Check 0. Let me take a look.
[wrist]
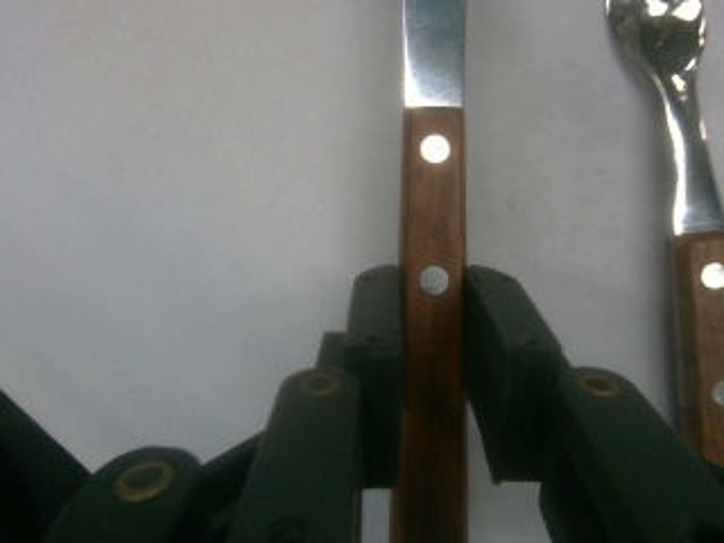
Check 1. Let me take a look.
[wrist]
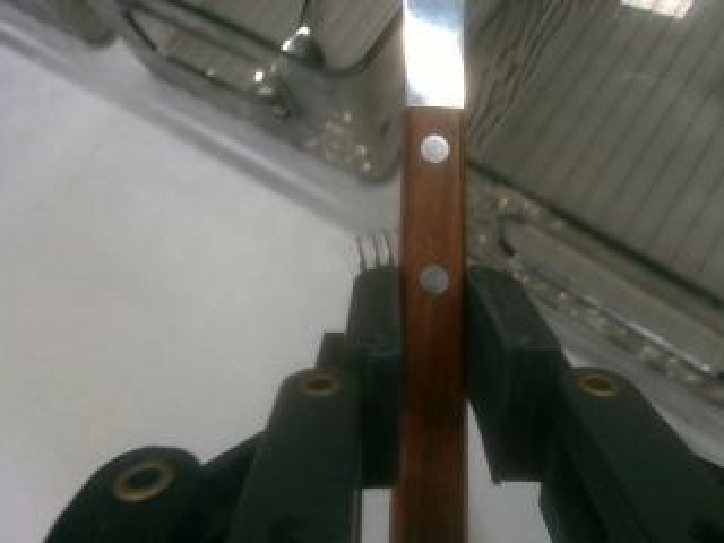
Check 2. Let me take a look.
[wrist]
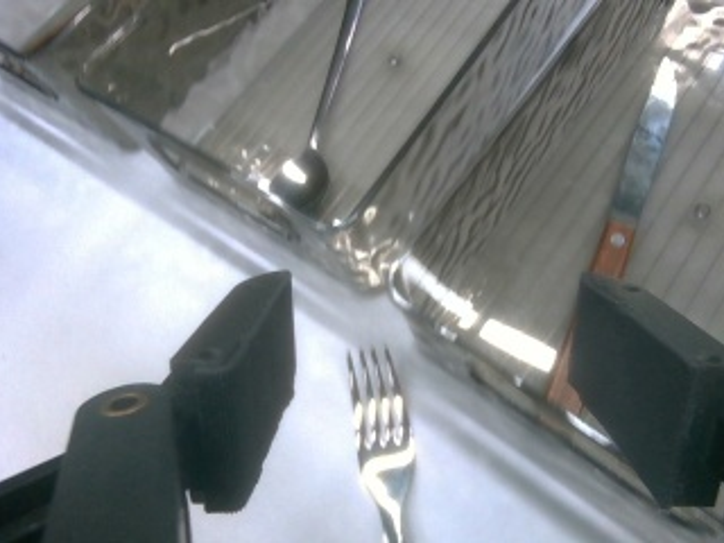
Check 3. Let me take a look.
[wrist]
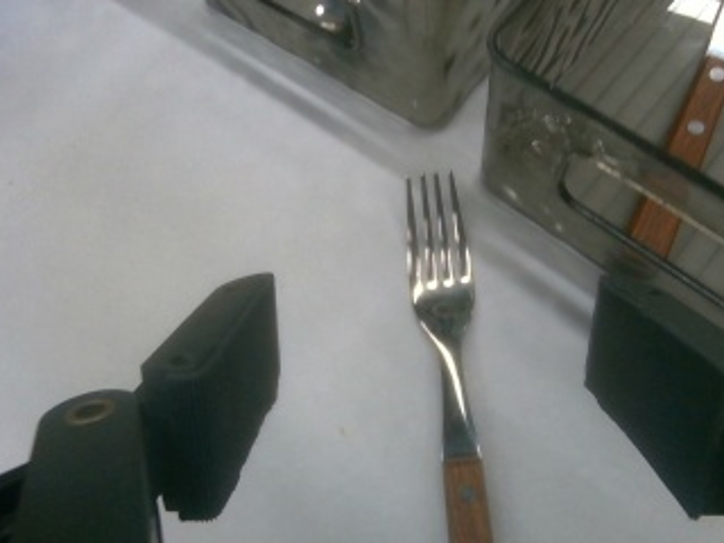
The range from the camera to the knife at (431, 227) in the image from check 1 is 0.09 m.
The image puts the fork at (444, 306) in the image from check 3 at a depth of 0.19 m.
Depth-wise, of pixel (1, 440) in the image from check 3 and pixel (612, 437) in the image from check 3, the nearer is pixel (612, 437) in the image from check 3.
